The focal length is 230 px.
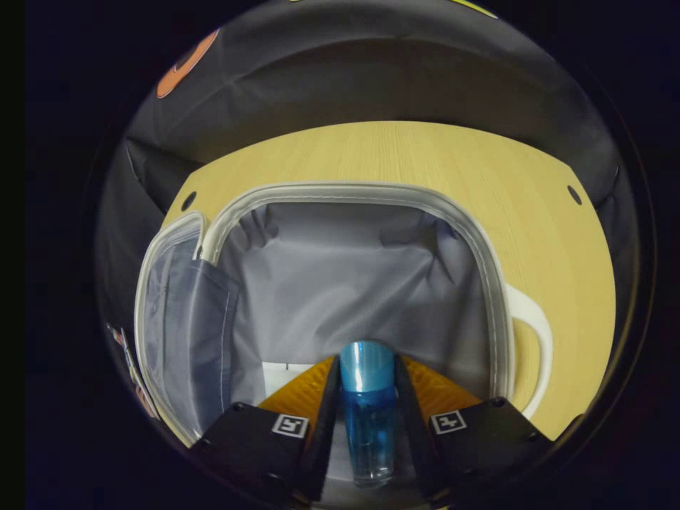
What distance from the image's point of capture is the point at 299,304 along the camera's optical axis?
0.196 meters

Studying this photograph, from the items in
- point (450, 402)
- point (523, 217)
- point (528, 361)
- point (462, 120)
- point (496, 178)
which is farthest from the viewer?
point (462, 120)

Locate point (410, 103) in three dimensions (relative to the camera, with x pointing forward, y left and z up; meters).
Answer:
(0.282, -0.110, 0.300)

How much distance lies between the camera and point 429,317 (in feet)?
0.544

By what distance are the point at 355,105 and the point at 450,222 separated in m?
0.322

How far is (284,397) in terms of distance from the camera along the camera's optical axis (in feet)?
0.289

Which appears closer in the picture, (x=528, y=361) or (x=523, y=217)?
(x=528, y=361)

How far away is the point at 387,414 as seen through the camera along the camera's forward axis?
3.49 inches

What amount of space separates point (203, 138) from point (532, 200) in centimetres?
70.9

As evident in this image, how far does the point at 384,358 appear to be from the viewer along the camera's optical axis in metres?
0.125

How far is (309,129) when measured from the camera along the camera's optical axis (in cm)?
36.7

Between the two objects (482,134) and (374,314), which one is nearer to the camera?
(374,314)

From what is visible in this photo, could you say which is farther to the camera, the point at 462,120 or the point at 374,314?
the point at 462,120

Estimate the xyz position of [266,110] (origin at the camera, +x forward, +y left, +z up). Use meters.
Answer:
(0.338, 0.162, 0.332)

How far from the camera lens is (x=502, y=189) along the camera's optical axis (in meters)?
0.226

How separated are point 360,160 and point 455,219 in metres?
0.189

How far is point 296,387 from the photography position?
99 mm

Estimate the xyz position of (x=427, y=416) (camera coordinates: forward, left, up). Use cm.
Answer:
(6.4, -3.4, -7.9)

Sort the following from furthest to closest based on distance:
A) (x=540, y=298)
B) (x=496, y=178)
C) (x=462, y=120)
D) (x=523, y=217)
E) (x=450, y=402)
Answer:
(x=462, y=120)
(x=496, y=178)
(x=523, y=217)
(x=540, y=298)
(x=450, y=402)

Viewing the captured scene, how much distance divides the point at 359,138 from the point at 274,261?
0.262 metres

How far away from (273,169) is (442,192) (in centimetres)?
24.7

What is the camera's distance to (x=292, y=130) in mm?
389

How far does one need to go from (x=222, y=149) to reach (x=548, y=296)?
0.709 m
